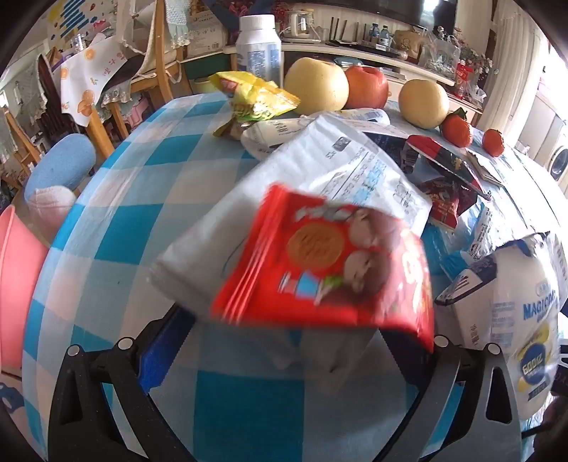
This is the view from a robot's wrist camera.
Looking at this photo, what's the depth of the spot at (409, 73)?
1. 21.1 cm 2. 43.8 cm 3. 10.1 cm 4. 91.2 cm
4.
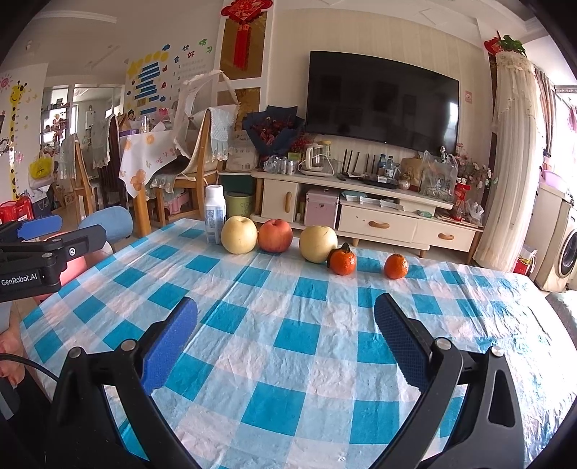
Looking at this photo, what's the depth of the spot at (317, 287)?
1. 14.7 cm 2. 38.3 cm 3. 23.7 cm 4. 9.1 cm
2.
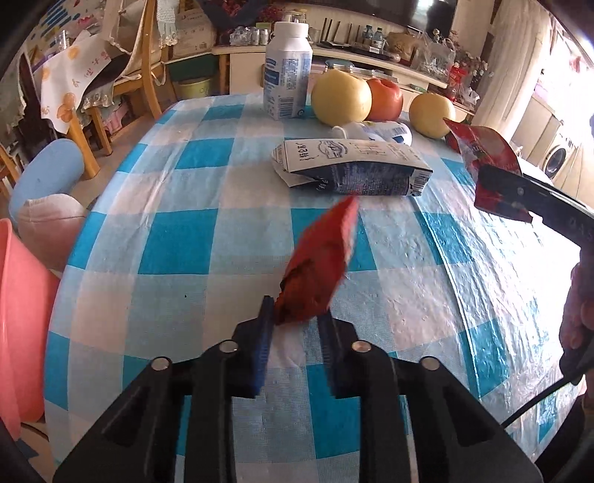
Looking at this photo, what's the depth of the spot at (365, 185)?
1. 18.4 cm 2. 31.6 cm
1.
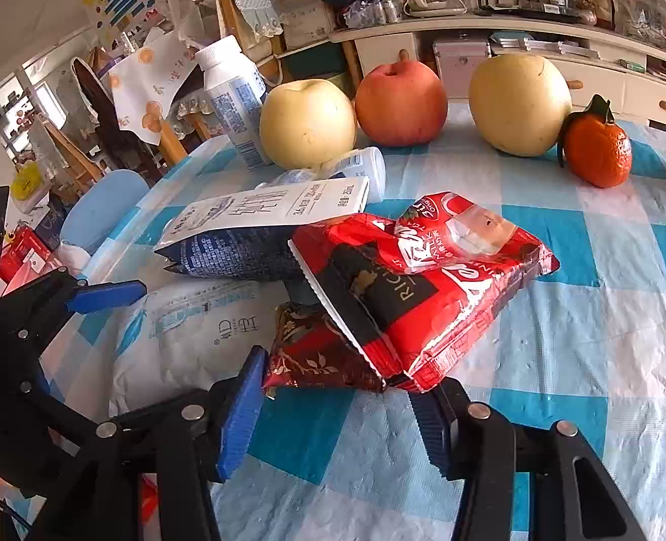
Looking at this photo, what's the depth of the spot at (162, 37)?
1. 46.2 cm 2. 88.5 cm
2.
